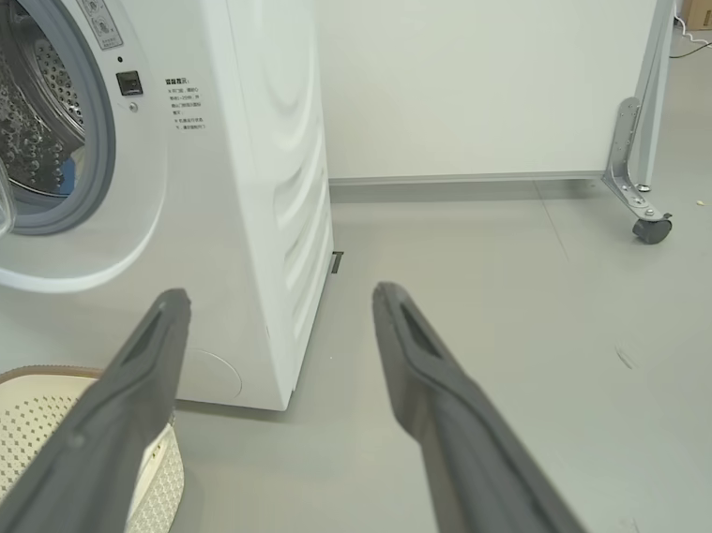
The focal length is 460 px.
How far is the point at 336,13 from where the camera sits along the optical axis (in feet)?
2.98

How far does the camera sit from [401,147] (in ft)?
3.52

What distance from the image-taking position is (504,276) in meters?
0.90

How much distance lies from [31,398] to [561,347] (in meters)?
0.75

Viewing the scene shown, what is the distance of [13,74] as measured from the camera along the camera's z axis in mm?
617

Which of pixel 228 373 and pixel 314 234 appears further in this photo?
pixel 314 234

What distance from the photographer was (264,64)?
46.2 cm

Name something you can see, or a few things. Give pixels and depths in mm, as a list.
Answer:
- white washing machine (247,139): 429 mm
- caster (650,226): 949 mm

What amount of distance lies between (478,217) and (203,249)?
2.460 feet

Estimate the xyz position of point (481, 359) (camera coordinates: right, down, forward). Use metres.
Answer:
(0.182, 0.137, 0.734)

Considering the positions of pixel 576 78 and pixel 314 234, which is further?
pixel 576 78

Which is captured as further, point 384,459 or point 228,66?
point 384,459

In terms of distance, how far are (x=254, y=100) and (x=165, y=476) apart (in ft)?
1.34

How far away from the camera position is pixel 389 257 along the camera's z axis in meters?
0.96

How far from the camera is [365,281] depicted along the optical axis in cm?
89.3

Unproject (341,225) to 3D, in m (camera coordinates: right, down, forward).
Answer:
(-0.035, -0.096, 1.078)

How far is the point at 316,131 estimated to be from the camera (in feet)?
2.35

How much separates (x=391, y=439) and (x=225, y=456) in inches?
8.50
